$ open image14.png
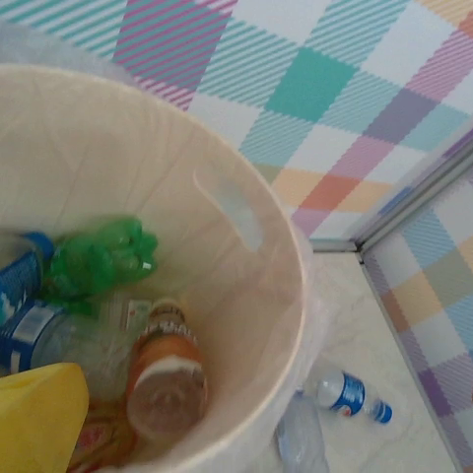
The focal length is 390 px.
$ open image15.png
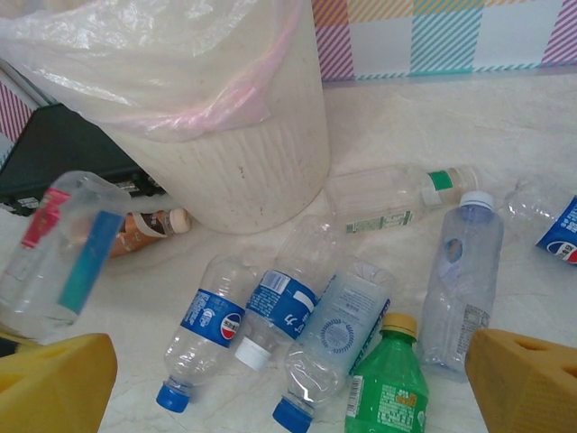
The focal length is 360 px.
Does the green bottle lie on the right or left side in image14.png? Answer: Left.
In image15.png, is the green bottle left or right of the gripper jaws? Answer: Right.
